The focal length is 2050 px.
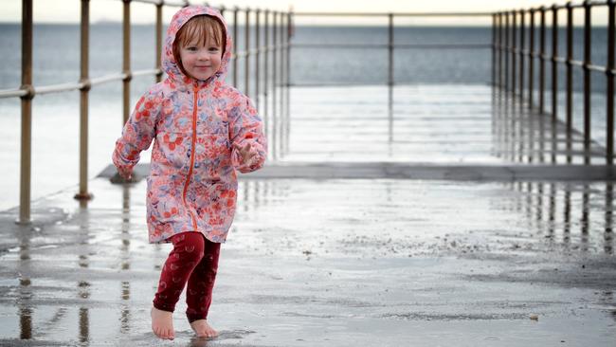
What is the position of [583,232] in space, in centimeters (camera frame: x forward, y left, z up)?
(921, -123, -27)

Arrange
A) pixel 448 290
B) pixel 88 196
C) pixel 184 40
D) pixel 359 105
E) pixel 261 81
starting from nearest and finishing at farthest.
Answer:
1. pixel 184 40
2. pixel 448 290
3. pixel 88 196
4. pixel 359 105
5. pixel 261 81

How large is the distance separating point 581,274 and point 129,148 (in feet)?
7.29

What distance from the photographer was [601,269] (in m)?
7.73

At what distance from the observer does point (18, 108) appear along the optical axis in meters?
24.5

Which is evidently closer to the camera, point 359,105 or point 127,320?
point 127,320

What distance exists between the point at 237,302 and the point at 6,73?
4375 centimetres

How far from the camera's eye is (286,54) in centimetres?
3174

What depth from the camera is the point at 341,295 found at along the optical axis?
6924 millimetres

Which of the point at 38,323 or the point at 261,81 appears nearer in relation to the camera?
the point at 38,323

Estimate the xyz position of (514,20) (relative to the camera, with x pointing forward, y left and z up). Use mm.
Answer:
(27228, -2732, 2029)

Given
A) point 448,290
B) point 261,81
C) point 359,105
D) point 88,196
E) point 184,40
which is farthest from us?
point 261,81

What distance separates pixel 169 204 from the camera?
232 inches

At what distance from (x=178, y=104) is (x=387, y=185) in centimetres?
607

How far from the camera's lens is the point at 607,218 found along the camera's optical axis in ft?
32.6

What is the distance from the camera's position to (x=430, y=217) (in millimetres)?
9929

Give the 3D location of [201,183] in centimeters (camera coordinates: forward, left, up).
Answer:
(594, 31, -3)

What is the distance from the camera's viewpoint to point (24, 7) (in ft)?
30.8

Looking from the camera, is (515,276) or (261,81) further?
(261,81)

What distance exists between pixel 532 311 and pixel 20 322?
1.62 metres

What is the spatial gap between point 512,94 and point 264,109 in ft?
19.5

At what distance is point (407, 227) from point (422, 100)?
17355 mm

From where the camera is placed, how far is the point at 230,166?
19.7 ft
